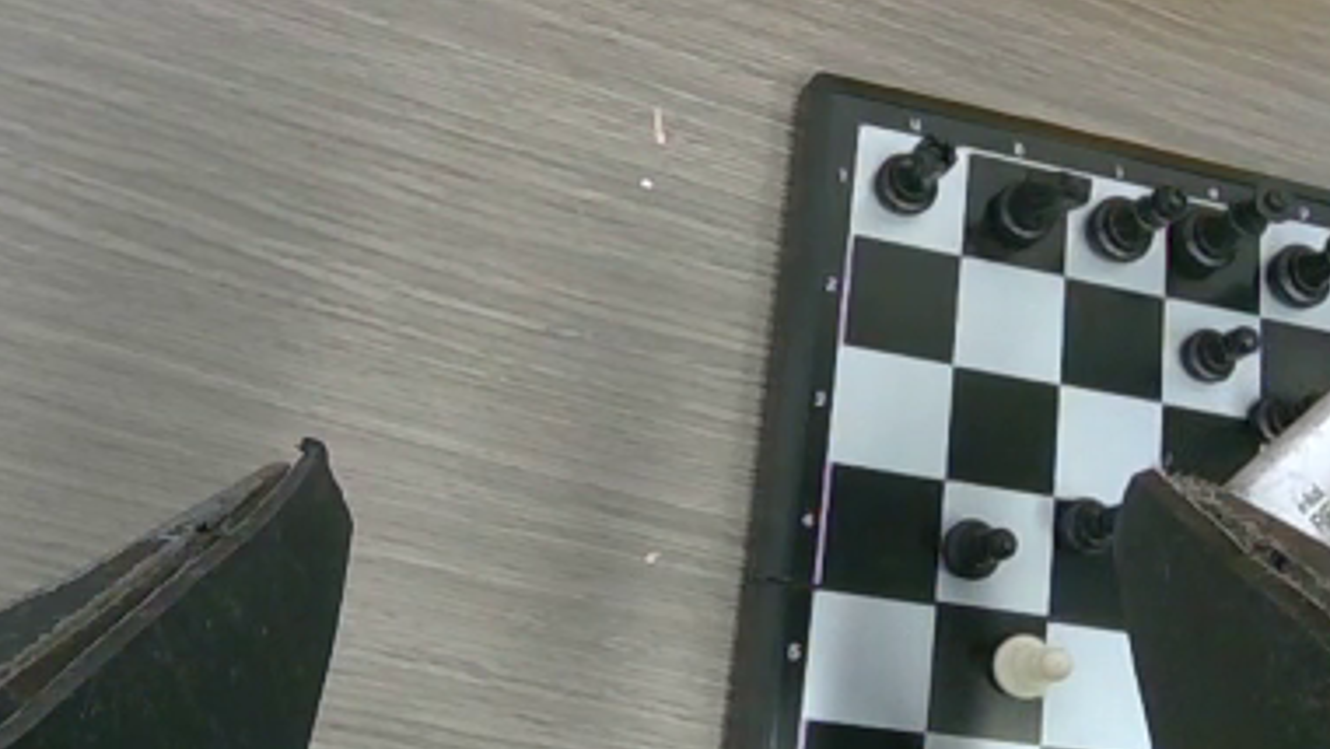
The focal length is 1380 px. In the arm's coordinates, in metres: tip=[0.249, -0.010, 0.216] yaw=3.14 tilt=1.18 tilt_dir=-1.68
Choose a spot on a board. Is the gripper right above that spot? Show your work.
Board: at (880, 537)
Where the gripper would land: (533, 639)
Error right in the image ≈ 0.084 m
Error up in the image ≈ 0.025 m
Image right, in the arm's axes = (cos(yaw), sin(yaw)) = (cos(3.14), sin(3.14)) = (-1.000, 0.002)
Image up, in the arm's axes = (-sin(yaw), cos(yaw)) = (-0.002, -1.000)
Move = error right · image right + error up · image up = 0.084 · (-1.000, 0.002) + 0.025 · (-0.002, -1.000) = (-0.084, -0.025) m
Goal = tip + move = (0.249, -0.010) + (-0.084, -0.025) = (0.165, -0.035) m
Length of the move = √((-0.084)² + (-0.025)²) = 0.088 m
Lined up (within 0.02 m)? 0.088 ≥ 0.02, so no
